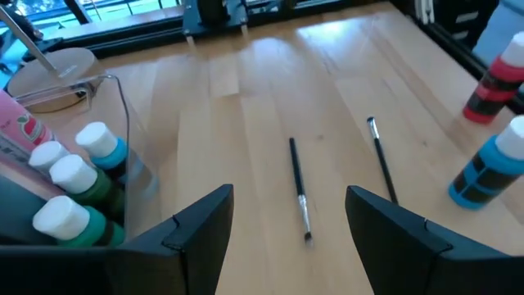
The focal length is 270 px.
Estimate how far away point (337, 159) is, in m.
0.311
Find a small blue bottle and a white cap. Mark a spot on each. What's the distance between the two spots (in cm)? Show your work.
Small blue bottle: at (494, 169), depth ≈ 21.2 cm
White cap: at (60, 220), depth ≈ 18.8 cm
Gap in the image plane ≈ 33.3 cm
Depth gap = 21.2 - 18.8 = 2.4 cm
Distance = sqrt(gap in the image plane^2 + depth gap^2) = sqrt(33.3^2 + 2.4^2) = 33.4 cm
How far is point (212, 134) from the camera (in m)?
0.359
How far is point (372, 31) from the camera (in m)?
0.467
